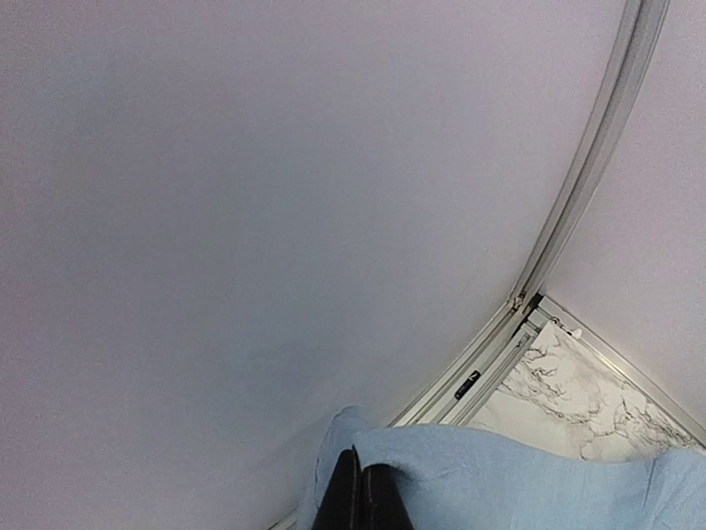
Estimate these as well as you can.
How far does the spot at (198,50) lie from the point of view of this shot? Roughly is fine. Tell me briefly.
Roughly 0.06 m from the viewpoint.
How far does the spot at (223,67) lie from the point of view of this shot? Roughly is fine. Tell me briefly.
Roughly 0.07 m from the viewpoint.
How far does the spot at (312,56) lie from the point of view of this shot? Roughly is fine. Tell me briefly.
Roughly 0.08 m from the viewpoint.
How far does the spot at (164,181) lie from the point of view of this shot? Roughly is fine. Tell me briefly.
Roughly 0.08 m from the viewpoint.
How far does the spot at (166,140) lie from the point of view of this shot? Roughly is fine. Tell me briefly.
Roughly 0.07 m from the viewpoint.
